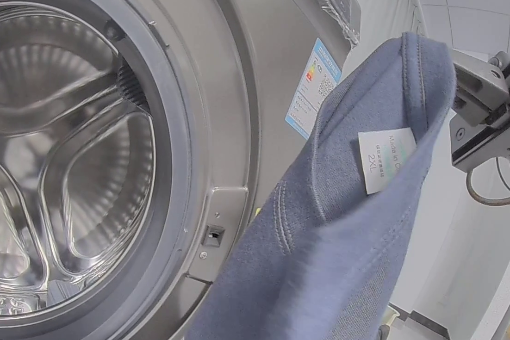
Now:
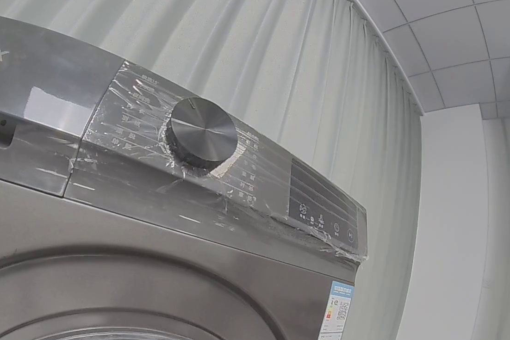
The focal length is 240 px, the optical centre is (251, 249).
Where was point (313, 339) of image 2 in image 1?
[287, 94]
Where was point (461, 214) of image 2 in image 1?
[445, 151]
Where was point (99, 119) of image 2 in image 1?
out of view
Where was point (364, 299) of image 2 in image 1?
hidden
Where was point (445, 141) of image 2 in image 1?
hidden
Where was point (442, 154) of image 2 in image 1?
hidden
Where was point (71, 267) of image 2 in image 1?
out of view
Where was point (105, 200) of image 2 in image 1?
out of view
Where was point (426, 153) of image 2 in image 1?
hidden
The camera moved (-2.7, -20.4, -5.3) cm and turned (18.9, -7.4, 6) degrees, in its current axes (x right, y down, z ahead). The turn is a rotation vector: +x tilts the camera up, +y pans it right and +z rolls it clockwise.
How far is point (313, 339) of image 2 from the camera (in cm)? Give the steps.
Match in image 1: (287, 94)
Lens distortion: too large to triangulate
Estimated depth ~ 30.0 cm
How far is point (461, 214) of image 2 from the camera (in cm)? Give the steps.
Match in image 1: (445, 151)
Lens distortion: too large to triangulate
Estimated depth ~ 179.5 cm
